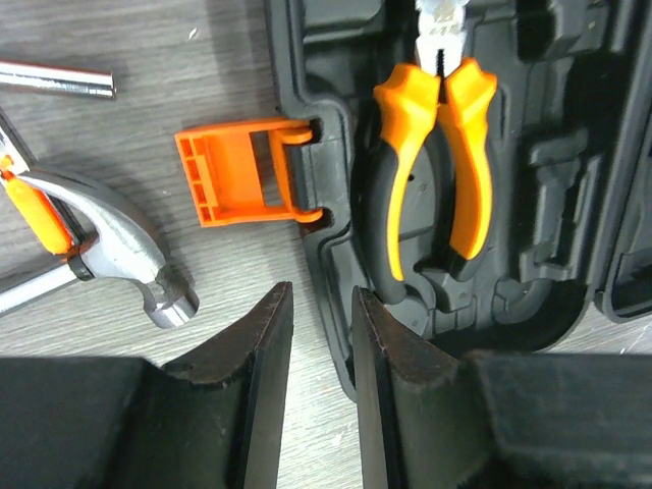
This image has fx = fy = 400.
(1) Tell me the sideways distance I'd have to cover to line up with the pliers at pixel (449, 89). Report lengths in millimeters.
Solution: right by 43
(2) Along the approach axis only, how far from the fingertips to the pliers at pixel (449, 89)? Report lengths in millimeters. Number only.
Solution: 40
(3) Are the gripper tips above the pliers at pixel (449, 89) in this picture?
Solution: no
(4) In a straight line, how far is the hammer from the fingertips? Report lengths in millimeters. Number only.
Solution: 71
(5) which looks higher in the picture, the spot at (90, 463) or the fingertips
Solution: the fingertips
